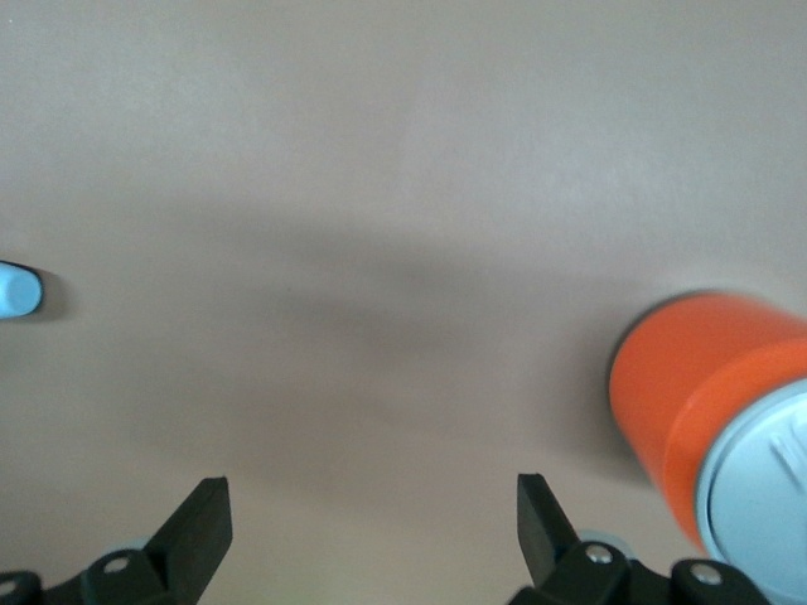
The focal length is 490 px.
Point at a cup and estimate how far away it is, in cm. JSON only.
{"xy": [18, 291], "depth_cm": 55.1}
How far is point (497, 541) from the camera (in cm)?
55.3
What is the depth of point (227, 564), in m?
0.630
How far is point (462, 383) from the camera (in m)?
0.523
